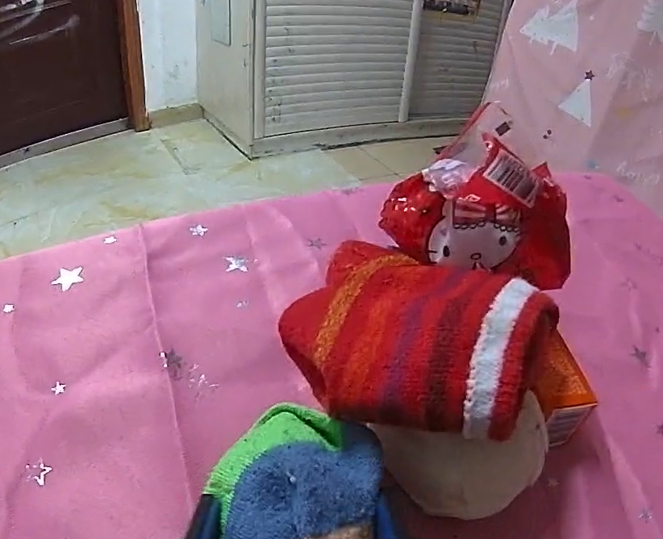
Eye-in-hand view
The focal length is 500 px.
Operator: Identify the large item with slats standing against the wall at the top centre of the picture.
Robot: It is a white cabinet with louvred doors.
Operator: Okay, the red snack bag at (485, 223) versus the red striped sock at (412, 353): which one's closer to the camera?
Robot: the red striped sock
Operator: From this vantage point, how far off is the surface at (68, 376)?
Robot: 0.156 m
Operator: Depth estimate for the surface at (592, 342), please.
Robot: 0.204 m
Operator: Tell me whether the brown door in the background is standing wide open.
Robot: No, it looks closed.
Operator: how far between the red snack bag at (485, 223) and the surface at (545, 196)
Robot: 0.023 m
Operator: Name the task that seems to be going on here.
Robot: Picking up or sorting socks
